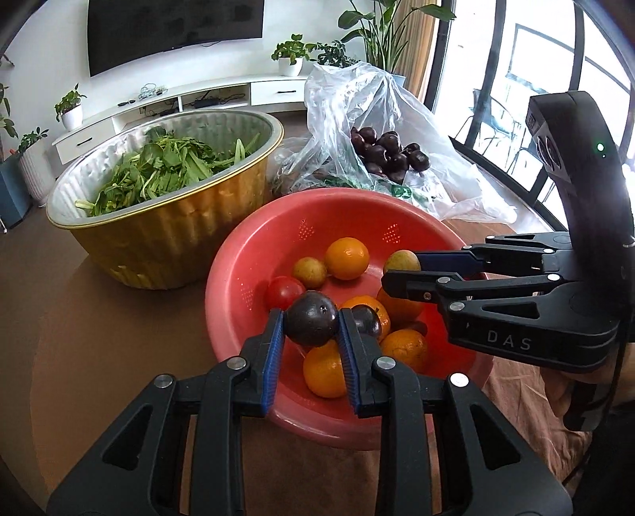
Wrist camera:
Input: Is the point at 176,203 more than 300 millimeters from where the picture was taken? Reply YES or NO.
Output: NO
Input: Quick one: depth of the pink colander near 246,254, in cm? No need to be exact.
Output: 16 centimeters
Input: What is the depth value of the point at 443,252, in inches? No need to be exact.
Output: 6 inches
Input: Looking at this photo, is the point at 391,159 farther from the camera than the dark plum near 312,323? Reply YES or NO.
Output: YES
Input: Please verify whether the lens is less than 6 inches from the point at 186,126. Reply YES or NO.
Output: NO
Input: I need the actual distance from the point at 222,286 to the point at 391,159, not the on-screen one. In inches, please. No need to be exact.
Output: 10 inches
